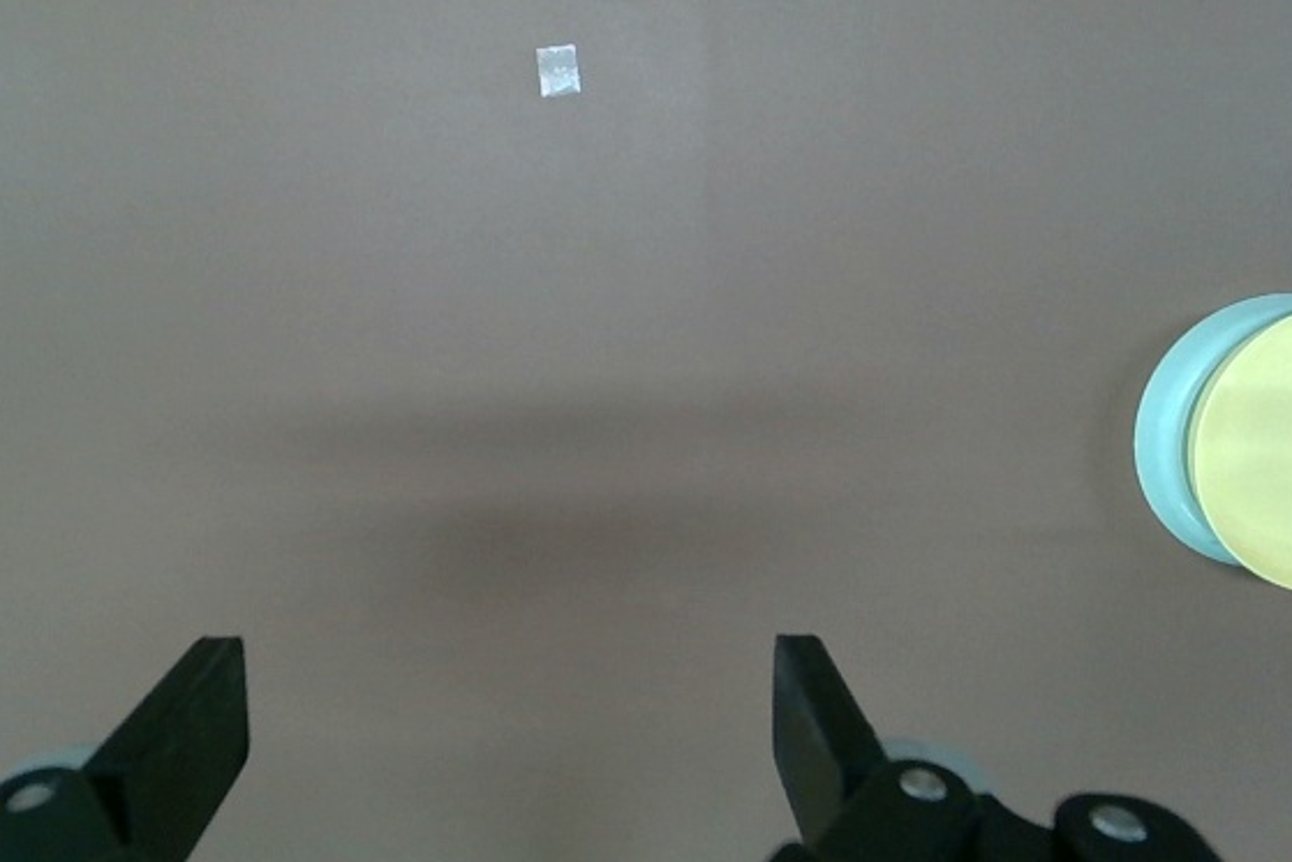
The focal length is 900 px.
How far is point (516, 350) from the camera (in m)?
0.577
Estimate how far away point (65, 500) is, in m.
0.595
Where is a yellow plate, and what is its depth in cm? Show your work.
Pixel: (1244, 424)
Opposite edges: (1243, 343), (1243, 562)
Size in the image = 562 - 343 = 219 px
Actual size ≈ 13.6 cm
Distance = focal length · actual size / size in the image = 900 · 13.6 / 219 = 55.9 cm
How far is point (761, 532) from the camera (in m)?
0.594
